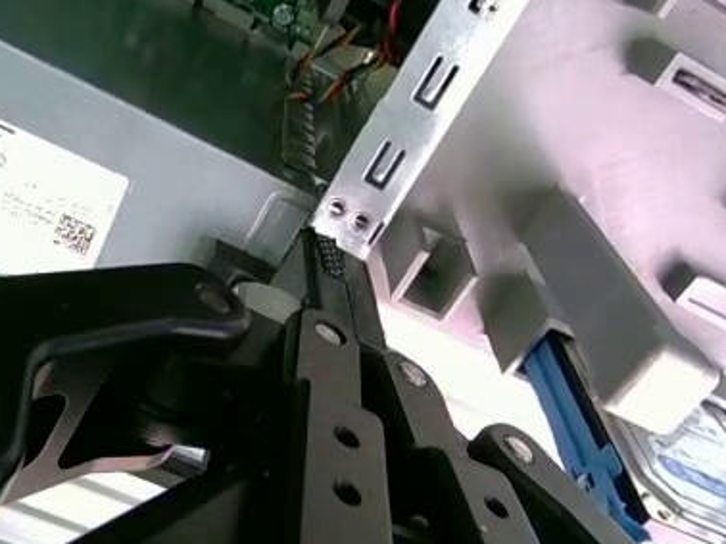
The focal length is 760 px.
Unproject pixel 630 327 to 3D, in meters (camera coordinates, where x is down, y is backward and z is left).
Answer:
(0.019, -0.267, -0.089)

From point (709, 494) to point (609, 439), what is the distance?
0.04m

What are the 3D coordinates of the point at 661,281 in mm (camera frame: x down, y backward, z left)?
(6, -396, -146)

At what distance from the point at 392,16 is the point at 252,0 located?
0.489ft

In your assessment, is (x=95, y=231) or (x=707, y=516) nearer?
(x=95, y=231)

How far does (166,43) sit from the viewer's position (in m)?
0.25

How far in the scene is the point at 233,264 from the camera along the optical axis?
0.654 feet

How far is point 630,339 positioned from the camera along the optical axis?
0.861 feet

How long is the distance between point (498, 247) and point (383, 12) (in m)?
0.21

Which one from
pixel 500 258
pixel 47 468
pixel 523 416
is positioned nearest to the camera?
pixel 47 468

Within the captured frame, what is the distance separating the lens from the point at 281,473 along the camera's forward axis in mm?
85

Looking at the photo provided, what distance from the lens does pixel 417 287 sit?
362mm

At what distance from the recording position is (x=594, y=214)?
37.8 cm

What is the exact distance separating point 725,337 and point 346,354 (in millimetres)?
350

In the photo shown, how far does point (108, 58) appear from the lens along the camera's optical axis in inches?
8.11

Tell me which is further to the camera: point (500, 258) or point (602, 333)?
point (500, 258)

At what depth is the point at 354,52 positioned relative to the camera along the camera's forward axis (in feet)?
0.90

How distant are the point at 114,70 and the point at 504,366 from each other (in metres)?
0.24

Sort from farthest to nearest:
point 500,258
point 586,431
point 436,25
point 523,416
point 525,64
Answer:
point 523,416, point 500,258, point 525,64, point 586,431, point 436,25

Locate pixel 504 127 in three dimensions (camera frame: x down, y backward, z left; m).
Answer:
(-0.064, -0.356, -0.062)

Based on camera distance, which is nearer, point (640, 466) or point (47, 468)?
point (47, 468)

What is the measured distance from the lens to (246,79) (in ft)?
0.86

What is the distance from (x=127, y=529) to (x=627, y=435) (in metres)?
0.27
